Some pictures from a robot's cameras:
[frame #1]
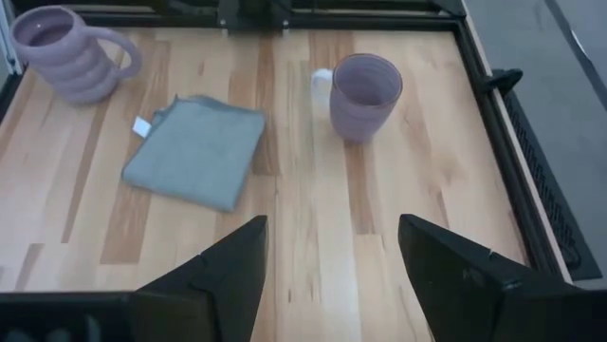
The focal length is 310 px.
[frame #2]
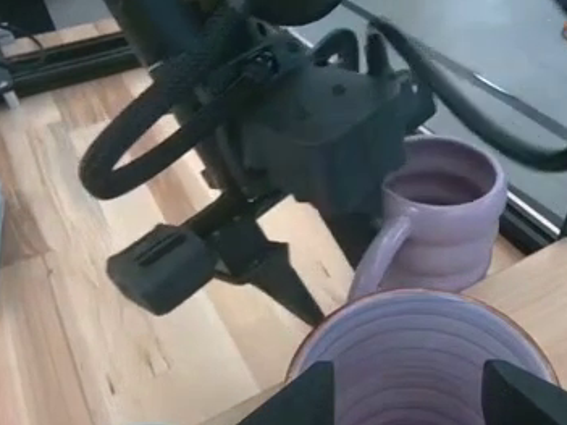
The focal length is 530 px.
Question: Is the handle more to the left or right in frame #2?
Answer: right

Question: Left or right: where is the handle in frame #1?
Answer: left

